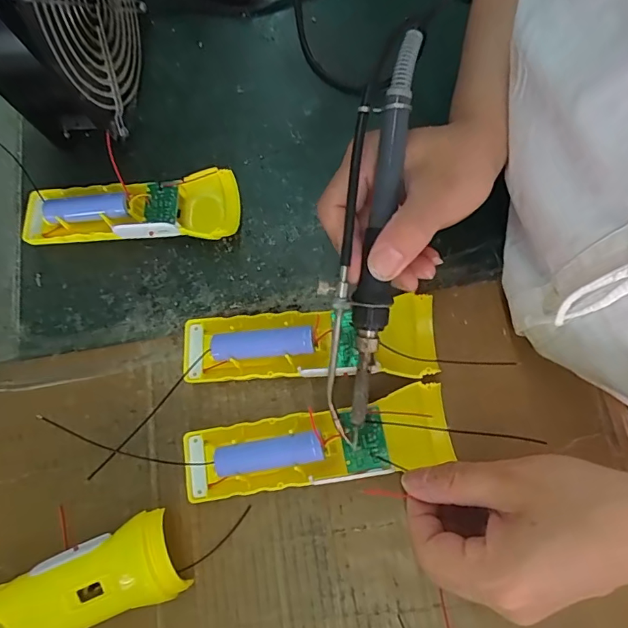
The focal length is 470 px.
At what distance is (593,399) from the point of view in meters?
0.293

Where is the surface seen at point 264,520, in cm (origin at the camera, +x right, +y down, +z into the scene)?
(-3.1, 12.7, 28.9)

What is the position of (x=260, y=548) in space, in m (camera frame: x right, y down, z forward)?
(-0.032, 0.141, 0.284)

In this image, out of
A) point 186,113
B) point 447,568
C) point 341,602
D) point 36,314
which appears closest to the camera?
point 447,568

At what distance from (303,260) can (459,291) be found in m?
0.111

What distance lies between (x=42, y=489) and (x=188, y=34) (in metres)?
0.352

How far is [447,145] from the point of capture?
0.246 meters

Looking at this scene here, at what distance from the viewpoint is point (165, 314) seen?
332mm

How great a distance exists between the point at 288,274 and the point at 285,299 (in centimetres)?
2.0

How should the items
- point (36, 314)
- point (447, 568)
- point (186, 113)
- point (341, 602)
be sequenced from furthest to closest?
point (186, 113)
point (36, 314)
point (341, 602)
point (447, 568)

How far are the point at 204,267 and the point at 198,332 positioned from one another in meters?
0.055

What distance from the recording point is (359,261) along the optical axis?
24.6 centimetres

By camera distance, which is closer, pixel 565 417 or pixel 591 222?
pixel 591 222

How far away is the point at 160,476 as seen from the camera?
29.9 centimetres

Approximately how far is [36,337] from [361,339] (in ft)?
0.759

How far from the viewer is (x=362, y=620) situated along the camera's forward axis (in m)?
0.270

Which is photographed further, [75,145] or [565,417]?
[75,145]

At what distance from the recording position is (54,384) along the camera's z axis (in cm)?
31.4

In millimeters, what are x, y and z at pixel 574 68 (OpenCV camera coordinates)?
(113, -107, 205)

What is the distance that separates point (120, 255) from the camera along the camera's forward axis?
0.342 metres

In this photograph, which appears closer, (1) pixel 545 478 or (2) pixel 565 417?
(1) pixel 545 478

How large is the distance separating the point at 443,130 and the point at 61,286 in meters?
0.276

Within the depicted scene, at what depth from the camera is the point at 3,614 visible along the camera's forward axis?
0.828 feet
